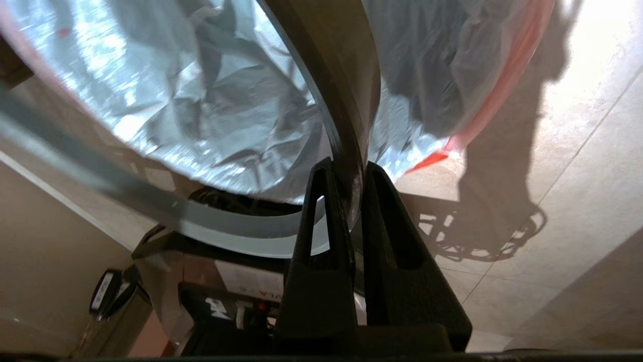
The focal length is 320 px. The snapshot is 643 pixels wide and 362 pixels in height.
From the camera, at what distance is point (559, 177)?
499mm

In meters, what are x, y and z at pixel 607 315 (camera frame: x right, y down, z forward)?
(0.637, 0.295, 0.717)

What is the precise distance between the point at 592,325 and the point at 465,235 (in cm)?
43.5

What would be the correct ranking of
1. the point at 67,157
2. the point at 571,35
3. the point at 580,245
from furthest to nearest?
the point at 580,245 → the point at 571,35 → the point at 67,157

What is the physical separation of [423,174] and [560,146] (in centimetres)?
19.7

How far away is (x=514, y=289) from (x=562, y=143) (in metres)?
0.408

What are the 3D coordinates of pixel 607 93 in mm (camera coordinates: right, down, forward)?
(357, -113, 402)

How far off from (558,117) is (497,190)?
0.488 feet

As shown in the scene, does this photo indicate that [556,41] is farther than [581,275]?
No

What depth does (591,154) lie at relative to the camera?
0.462 m

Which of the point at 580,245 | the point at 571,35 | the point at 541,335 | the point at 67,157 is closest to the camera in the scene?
the point at 67,157

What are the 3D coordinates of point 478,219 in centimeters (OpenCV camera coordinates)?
(29.0, 6.7, 59.7)

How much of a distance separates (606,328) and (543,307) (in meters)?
0.149

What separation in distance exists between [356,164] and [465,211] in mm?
548

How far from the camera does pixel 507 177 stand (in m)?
0.521

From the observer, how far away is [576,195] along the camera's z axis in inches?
20.27

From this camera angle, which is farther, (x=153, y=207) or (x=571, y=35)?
(x=571, y=35)

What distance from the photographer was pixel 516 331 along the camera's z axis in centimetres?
84.8

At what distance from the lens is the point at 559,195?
0.522m

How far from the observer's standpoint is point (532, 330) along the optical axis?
82.9 cm

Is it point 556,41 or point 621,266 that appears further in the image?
point 621,266

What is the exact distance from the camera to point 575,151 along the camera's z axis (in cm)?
46.3

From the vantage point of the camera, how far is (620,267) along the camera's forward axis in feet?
1.997
